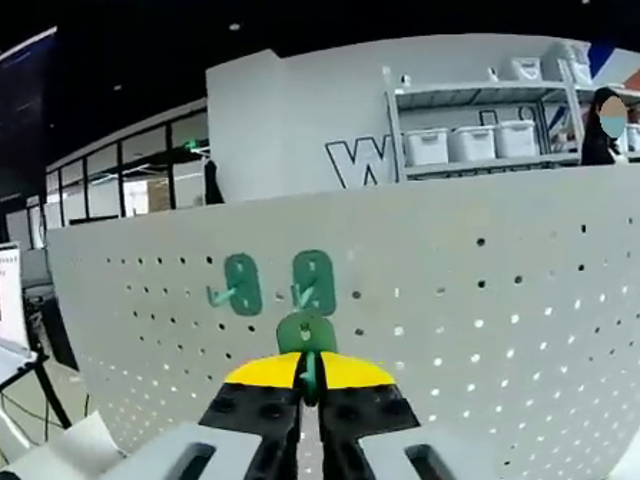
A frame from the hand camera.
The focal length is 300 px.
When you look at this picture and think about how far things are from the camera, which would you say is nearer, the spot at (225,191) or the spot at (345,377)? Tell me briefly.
The spot at (345,377) sits closer.
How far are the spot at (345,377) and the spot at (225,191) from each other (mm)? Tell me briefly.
Roughly 2776 millimetres in a straight line.
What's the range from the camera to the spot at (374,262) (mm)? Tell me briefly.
Estimated at 179 millimetres.
